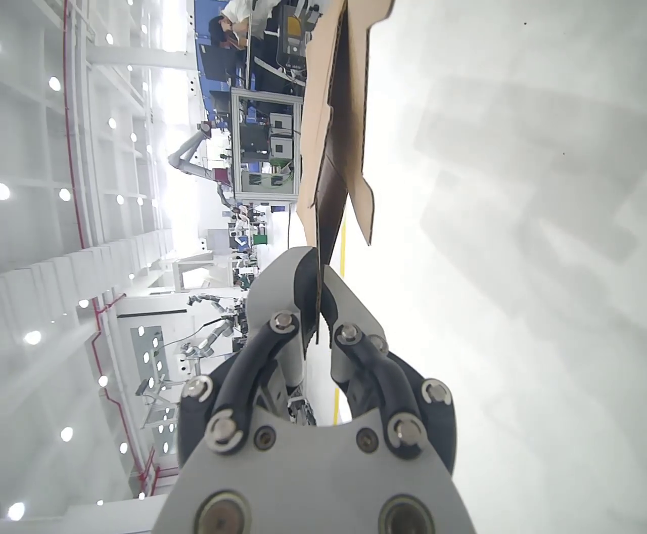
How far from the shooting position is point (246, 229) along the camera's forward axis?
7.793 metres

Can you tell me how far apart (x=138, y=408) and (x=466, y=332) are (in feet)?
28.184

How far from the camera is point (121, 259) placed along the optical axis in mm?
5881

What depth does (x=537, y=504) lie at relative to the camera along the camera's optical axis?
173 millimetres

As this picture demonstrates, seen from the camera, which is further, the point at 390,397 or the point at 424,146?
the point at 424,146

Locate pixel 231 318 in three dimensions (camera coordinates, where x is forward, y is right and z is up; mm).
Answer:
(4048, -1418, -816)

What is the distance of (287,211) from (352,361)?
4382 mm

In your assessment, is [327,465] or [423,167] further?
[423,167]

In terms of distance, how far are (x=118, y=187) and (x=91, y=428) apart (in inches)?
232.38

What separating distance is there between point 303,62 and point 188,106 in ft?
17.968

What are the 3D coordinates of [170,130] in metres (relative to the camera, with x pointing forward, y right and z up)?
(6.359, -3.973, 3.809)

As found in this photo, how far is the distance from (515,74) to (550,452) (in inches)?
11.93

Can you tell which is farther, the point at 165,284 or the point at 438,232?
the point at 165,284

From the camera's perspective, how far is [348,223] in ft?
1.659

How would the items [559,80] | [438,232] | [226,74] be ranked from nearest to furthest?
[559,80], [438,232], [226,74]

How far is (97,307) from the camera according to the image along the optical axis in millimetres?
5536

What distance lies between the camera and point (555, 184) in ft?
0.530

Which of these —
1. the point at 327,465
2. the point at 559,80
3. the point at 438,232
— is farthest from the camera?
the point at 438,232

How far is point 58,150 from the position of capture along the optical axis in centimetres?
469.9

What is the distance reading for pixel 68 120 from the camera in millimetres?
4680

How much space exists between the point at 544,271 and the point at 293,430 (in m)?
0.215

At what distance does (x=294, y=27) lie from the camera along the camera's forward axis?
7.362 feet

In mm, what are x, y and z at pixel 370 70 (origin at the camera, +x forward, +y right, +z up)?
(380, 89, 327)
